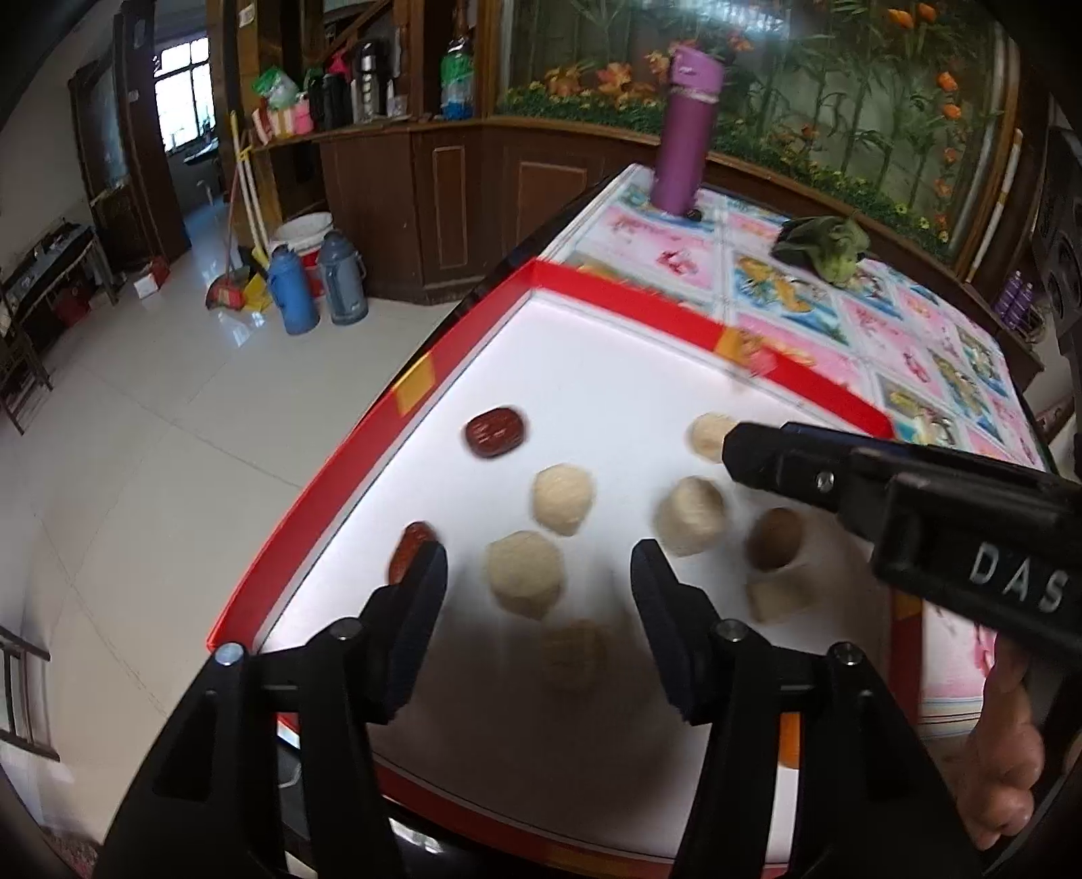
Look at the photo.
In the camera's frame, with x right, y down, z forward, what is the (x, y, z) position of the purple tumbler in centimeters?
[16.4, -34.5, 36.9]
quick one: x, y, z of the dark red date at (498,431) from the camera in centimeters? axes x right, y down, z forward.
[-1.5, -0.6, 16.8]
Locate the green soft toy in 3D relative to the camera. Output x, y, z in centimeters, where the axes are x right, y down, z forward.
[32.1, -22.3, 33.2]
